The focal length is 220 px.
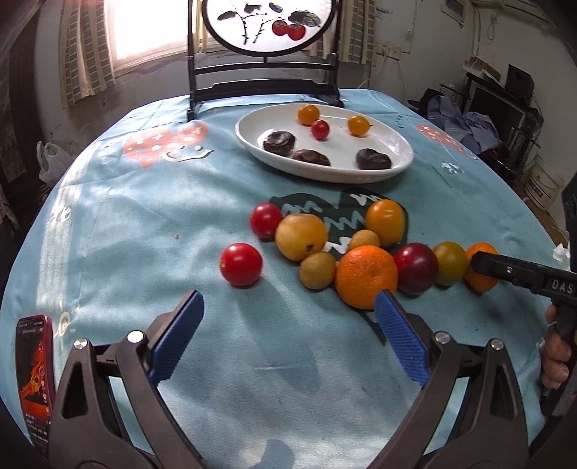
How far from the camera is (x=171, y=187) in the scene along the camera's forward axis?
0.229 m

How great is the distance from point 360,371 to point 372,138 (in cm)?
34.7

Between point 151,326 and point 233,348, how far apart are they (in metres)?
0.068

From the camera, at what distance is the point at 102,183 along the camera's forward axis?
8.99 inches

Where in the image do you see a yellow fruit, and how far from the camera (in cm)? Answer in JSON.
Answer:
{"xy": [301, 236], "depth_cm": 16.0}

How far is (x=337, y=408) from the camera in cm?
9.9

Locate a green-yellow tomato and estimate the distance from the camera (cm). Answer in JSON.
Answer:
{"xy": [450, 263], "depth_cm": 14.4}

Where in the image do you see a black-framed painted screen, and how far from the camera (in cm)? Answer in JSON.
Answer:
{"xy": [267, 43], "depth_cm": 37.3}

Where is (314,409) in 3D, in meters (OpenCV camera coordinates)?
(0.015, 0.107, 0.099)

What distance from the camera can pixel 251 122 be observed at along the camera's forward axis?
31.3 cm

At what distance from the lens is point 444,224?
212 mm

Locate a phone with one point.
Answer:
(34, 375)

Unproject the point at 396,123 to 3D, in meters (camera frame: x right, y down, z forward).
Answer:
(0.245, -0.237, 0.418)

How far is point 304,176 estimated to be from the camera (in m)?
0.227

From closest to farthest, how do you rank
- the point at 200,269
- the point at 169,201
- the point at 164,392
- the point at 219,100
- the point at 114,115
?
the point at 164,392 < the point at 200,269 < the point at 169,201 < the point at 219,100 < the point at 114,115

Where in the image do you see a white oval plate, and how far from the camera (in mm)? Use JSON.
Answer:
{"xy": [397, 144], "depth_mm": 303}

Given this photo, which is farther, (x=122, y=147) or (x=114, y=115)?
(x=114, y=115)

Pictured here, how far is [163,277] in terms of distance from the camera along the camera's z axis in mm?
154

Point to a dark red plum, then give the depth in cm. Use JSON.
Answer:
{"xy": [415, 268], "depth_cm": 13.7}

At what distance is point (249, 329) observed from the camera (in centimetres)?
13.4

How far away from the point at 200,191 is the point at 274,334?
0.166 meters

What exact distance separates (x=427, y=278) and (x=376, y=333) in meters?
0.054

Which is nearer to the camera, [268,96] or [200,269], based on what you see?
[200,269]
